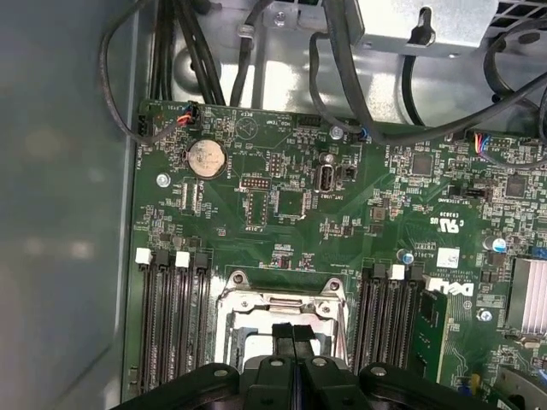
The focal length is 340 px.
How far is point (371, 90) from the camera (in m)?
0.207
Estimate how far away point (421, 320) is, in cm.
19.0
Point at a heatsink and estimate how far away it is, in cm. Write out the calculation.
Pixel: (526, 315)
Endpoints: (526, 259), (526, 334)
Apparent size = 334 - 259 = 75 px
True size: about 4.5 cm
Distance = focal length * true size / apparent size = 340 * 4.5 / 75 = 20.4 cm
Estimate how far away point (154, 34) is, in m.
0.201
